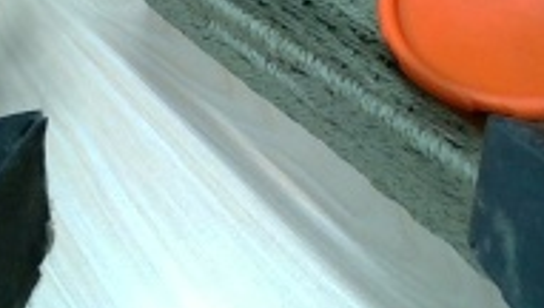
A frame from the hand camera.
depth from camera for pixel (397, 55)
Tell me briefly.
The depth of pixel (397, 55) is 0.292 m.
Given 0.1 m, is pixel (420, 263) nearer the camera than that?
no
What is the depth value of pixel (536, 300)? Tell me briefly.
Measured from the camera, pixel (536, 300) is 0.091 m away.
What distance is pixel (408, 98) from the camera at? Tell me briefly.
Judging by eye, pixel (408, 98) is 0.307 m from the camera.
Guess how far pixel (149, 240) is from the lens. Tell me briefly.
Looking through the camera, pixel (149, 240) is about 0.349 m away.
Say which is more distant from the camera: pixel (64, 161) or pixel (266, 109). Use a full sentence.
From the camera's viewpoint, the farther of pixel (64, 161) and pixel (266, 109) is pixel (64, 161).
How far is pixel (420, 263) from pixel (536, 300)? Use a full sentence.
Measured in 3D, the distance from pixel (420, 263) to pixel (536, 300) is 0.189 m.
